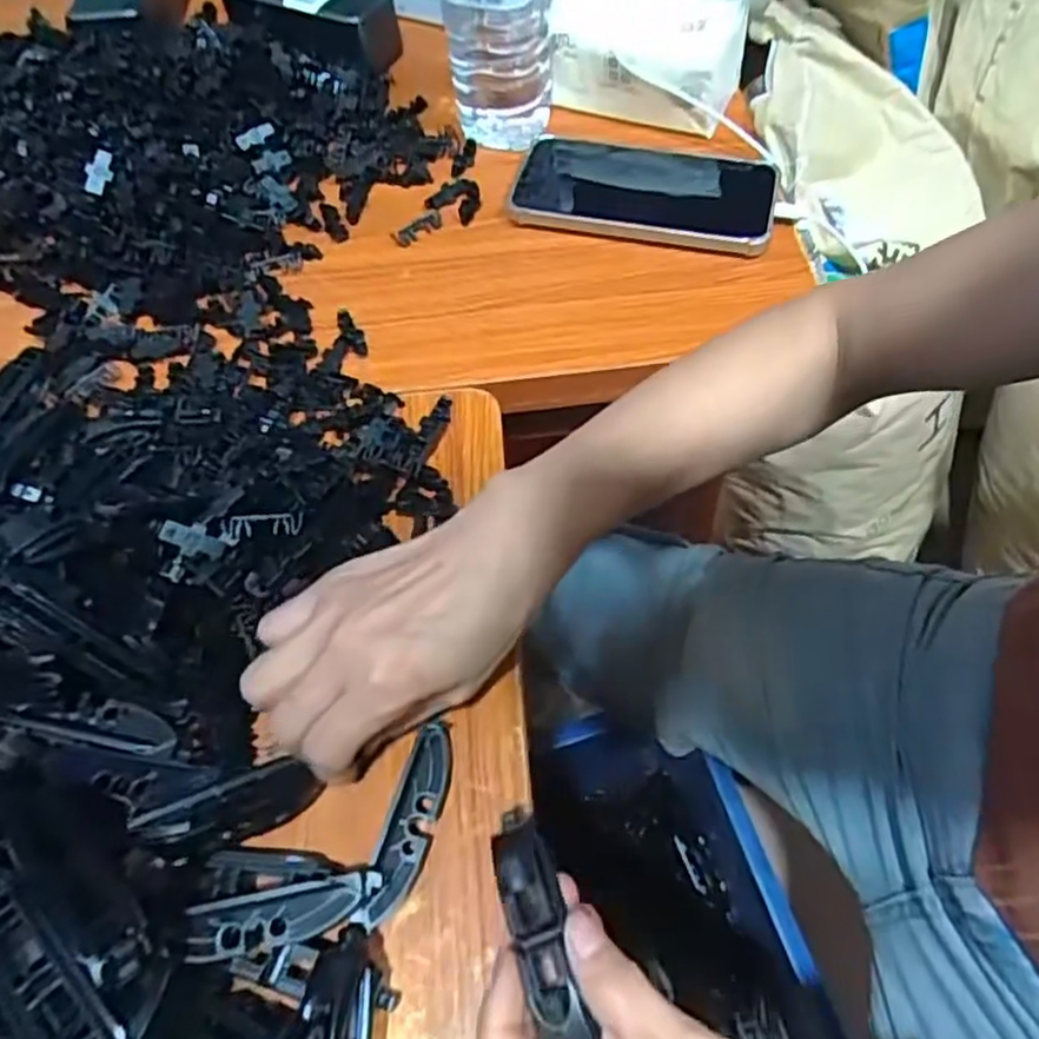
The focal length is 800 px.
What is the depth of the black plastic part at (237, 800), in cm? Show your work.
Edge pixels: (144, 841), (315, 775)
Real span ~ 7.1 cm
Span in the image = sqrt((315 - 144)**2 + (841 - 775)**2) = 183 px
Depth = focal length * real span / span in the image = 800 * 7.1 / 183 = 31.0 cm
